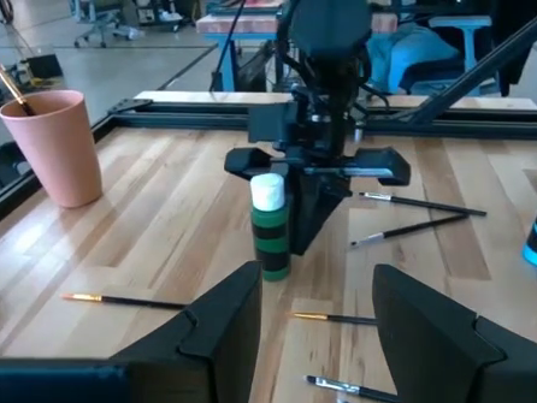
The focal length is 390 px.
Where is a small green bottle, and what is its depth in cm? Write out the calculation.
Pixel: (270, 217)
Edges: (253, 227), (287, 226)
Apparent size = √((287 − 253)² + (227 − 226)²) = 34 px
True size ≈ 2.9 cm
Depth = focal length × true size / apparent size = 390 × 2.9 / 34 = 33.3 cm
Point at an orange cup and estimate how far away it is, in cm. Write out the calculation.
Pixel: (53, 132)
Edges: (38, 93), (65, 207)
Apparent size = √((65 − 38)² + (207 − 93)²) = 117 px
True size ≈ 13.4 cm
Depth = focal length × true size / apparent size = 390 × 13.4 / 117 = 44.7 cm
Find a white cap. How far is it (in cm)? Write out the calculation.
Pixel: (266, 184)
Edges: (267, 173), (267, 211)
Apparent size = 211 − 173 = 38 px
True size ≈ 3.0 cm
Depth = focal length × true size / apparent size = 390 × 3.0 / 38 = 30.8 cm
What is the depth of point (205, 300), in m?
0.081
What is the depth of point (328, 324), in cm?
32.1
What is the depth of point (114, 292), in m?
0.359
